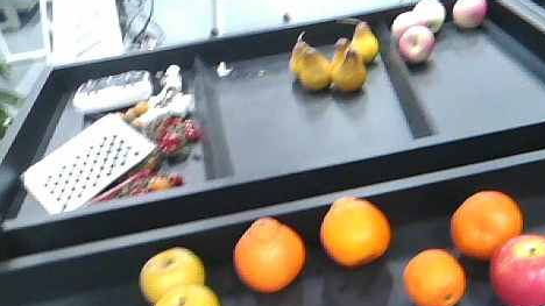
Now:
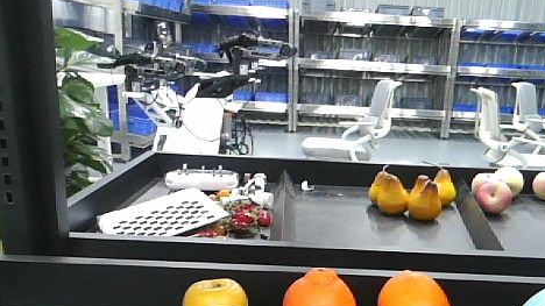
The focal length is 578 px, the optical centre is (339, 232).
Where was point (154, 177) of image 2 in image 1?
[61, 95]
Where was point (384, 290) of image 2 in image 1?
[326, 223]
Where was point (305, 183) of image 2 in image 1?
[222, 64]
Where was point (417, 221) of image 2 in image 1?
[344, 95]
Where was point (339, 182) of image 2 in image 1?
[257, 52]
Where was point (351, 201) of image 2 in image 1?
[274, 80]
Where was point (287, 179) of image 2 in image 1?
[202, 68]
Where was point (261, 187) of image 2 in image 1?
[178, 89]
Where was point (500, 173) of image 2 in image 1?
[419, 12]
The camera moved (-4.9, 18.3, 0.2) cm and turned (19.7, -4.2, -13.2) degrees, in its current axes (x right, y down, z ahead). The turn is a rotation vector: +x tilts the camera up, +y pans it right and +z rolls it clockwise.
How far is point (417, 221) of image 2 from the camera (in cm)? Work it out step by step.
Same point in image 1: (344, 95)
Lens distortion: small
Corrected for the turn = (344, 95) rotated by (-19.7, 4.2, 13.2) degrees = (394, 304)
Shift in y = 304 − 221 = 83 px
Pixels from centre = 304 − 232 = 72 px
Depth = (focal length × move down − pixels from centre × move ahead) ÷ shift = (578 × 18.3 − 72 × 0.2) ÷ 83 = (10577.4 − 14.4) ÷ 83 = 10563 ÷ 83 = 127.3 cm
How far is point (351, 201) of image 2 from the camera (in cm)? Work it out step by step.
Same point in image 1: (274, 80)
Lens distortion: small
Corrected for the turn = (274, 80) rotated by (-19.7, 4.2, 13.2) degrees = (331, 275)
Shift in y = 275 − 201 = 74 px
Pixels from centre = 275 − 232 = 43 px
Depth = (focal length × move down − pixels from centre × move ahead) ÷ shift = (578 × 18.3 − 43 × 0.2) ÷ 74 = (10577.4 − 8.6) ÷ 74 = 10568.8 ÷ 74 = 142.8 cm
